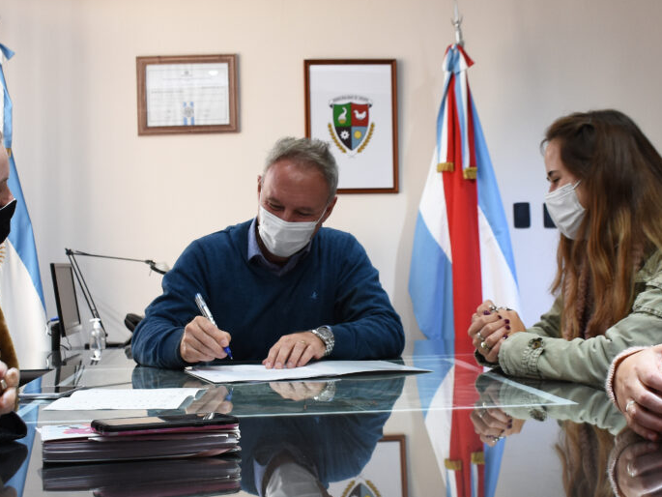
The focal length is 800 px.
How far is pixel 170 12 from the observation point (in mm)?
4348

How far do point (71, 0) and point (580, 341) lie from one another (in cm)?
363

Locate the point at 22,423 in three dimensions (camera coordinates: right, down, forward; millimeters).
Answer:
(-435, 246, 1112)

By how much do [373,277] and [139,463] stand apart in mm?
1531

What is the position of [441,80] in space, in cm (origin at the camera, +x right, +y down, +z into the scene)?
(61, -93, 444)

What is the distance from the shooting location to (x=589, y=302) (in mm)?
1996

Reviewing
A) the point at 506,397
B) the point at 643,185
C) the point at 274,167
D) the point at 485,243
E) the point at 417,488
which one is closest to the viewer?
the point at 417,488

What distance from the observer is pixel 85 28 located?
170 inches

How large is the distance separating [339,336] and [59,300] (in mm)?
1588

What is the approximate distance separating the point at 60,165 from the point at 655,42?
134 inches

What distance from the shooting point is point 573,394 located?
1483mm

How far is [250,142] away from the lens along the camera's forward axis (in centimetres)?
437

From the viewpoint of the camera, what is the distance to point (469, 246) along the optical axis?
4.15 meters

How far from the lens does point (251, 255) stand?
236 cm

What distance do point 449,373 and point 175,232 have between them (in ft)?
9.16

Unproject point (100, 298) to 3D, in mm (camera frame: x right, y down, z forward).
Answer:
(-1257, 271, 4299)

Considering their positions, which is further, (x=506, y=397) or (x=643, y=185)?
(x=643, y=185)

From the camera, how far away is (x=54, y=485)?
86cm

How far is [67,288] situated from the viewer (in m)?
3.60

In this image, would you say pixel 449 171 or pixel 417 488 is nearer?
pixel 417 488

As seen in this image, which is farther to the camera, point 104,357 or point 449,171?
point 449,171

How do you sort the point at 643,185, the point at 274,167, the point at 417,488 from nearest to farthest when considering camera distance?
the point at 417,488 → the point at 643,185 → the point at 274,167

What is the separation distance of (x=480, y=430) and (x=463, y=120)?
324 cm
